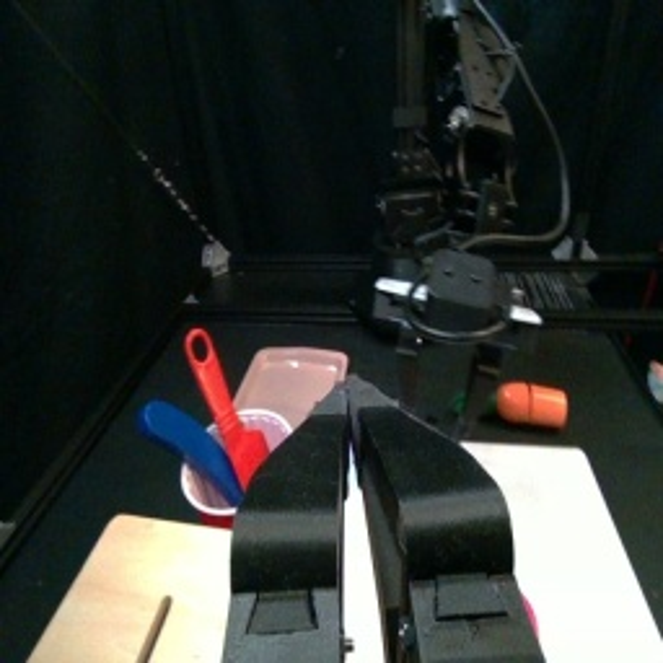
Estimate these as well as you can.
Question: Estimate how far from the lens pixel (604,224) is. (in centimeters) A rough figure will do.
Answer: approx. 76 cm

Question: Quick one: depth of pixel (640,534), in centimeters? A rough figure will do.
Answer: approx. 38 cm

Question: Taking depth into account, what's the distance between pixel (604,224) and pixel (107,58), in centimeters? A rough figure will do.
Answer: approx. 87 cm

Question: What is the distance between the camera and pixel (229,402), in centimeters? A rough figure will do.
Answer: approx. 37 cm

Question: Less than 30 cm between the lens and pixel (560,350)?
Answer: nope

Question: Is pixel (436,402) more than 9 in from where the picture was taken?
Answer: yep

